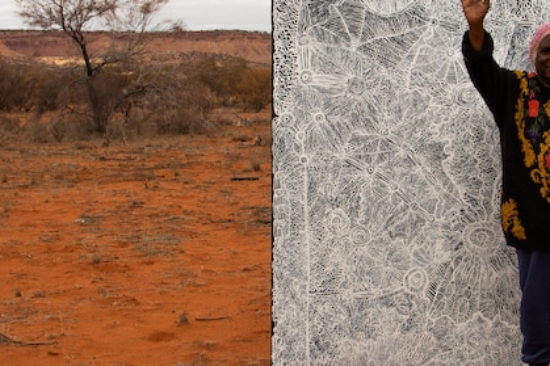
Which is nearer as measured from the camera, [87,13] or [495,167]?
[495,167]

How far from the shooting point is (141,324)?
20.8ft

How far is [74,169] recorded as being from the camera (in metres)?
15.5

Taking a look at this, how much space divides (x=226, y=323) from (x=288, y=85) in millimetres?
2106

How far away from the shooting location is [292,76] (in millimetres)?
4760

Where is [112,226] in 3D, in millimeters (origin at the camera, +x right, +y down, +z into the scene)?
(-1718, 459, 10211)

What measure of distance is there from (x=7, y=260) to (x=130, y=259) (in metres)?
1.09

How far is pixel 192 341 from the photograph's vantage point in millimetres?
5859

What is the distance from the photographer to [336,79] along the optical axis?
4.73 m

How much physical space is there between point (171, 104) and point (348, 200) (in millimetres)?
17787

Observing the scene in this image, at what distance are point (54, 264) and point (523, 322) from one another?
5.11 m

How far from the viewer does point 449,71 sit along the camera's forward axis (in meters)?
4.61

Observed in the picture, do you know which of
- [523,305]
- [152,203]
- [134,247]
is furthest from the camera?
[152,203]

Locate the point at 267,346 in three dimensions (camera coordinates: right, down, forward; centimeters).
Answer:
(-4, 98, 564)

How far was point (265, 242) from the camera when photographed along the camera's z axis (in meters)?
9.15

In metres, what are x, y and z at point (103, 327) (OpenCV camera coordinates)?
(-1.12, 0.95, 6.31)

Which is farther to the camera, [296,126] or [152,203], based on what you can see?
[152,203]

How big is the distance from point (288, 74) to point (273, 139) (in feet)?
1.18

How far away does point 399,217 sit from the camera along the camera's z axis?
4.73 meters

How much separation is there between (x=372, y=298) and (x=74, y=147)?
1533cm

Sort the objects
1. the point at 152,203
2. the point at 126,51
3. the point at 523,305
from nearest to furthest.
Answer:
1. the point at 523,305
2. the point at 152,203
3. the point at 126,51

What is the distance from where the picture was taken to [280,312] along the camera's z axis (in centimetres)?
492

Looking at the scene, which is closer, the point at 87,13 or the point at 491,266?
the point at 491,266
